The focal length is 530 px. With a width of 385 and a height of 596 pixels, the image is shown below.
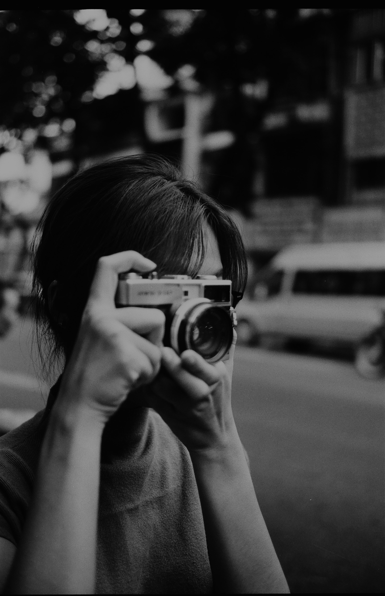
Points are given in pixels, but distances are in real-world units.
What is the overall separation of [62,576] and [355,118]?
502 inches

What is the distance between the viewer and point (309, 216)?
12.6 meters

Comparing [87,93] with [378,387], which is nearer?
[87,93]

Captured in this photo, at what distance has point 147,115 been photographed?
14.2 ft

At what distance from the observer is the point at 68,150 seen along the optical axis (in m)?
3.21

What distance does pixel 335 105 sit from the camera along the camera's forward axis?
12.2m

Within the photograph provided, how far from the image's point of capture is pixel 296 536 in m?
2.66

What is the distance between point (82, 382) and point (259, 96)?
5.59 m

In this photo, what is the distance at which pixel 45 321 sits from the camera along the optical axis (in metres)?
1.04

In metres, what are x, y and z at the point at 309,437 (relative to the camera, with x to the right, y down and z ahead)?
(0.99, 1.17, 4.44)

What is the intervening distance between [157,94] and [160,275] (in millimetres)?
3149

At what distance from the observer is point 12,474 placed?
2.71 feet

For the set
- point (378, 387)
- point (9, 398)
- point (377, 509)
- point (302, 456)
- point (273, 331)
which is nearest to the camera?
point (377, 509)

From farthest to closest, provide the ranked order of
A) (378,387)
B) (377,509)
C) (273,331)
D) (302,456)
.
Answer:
(273,331) → (378,387) → (302,456) → (377,509)

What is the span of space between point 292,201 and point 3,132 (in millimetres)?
10793

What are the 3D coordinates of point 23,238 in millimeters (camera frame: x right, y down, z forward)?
(-1642, -581, 5117)

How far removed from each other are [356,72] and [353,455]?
10.4m

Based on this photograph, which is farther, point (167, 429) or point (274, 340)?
point (274, 340)

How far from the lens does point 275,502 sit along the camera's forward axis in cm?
306

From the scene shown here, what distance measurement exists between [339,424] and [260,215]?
899 centimetres

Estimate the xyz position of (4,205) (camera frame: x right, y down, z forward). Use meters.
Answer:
(-1.19, -0.59, 3.34)

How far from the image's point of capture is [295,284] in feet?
30.6

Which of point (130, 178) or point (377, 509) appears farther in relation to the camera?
point (377, 509)
